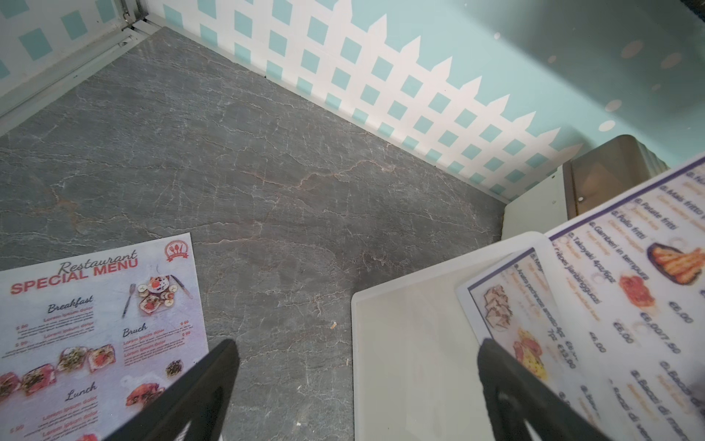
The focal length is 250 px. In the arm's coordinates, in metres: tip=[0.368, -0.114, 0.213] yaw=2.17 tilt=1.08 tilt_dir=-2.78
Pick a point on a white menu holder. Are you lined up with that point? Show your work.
White menu holder: pixel (419, 398)
Spot straight below the gripper: (275, 369)
Offset right in the picture ≈ 0.110 m
Offset up in the picture ≈ -0.022 m
Picture right, in the arm's axes = (cos(yaw), sin(yaw)) = (cos(2.17), sin(2.17)) = (-0.564, 0.826)
Picture up, in the arm's axes = (-sin(yaw), cos(yaw)) = (-0.826, -0.564)
Move = offset right × picture right + offset up × picture up = 0.110 × (-0.564, 0.826) + (-0.022) × (-0.826, -0.564) = (-0.044, 0.103) m
Goal = tip + move = (0.368, -0.114) + (-0.044, 0.103) = (0.324, -0.011) m
Distance to move = √((-0.044)² + 0.103²) = 0.112 m
Lined up (within 0.02 m)? 0.112 ≥ 0.02, so no
